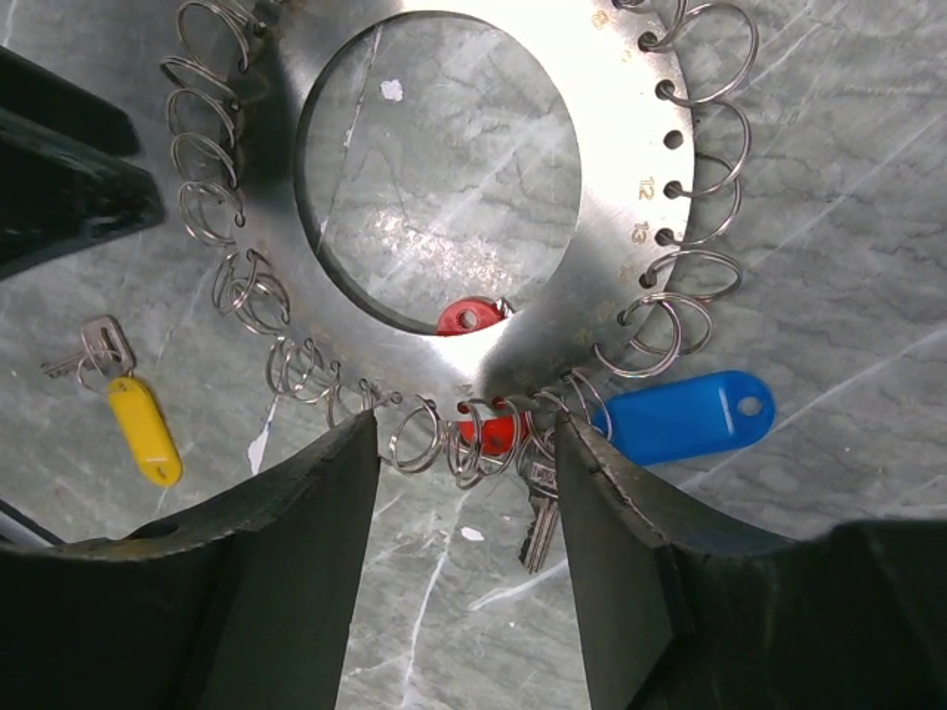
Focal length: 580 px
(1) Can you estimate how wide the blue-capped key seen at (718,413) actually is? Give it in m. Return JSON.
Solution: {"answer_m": 0.022}
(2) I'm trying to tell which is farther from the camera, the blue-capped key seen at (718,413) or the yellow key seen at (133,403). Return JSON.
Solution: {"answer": "yellow key"}
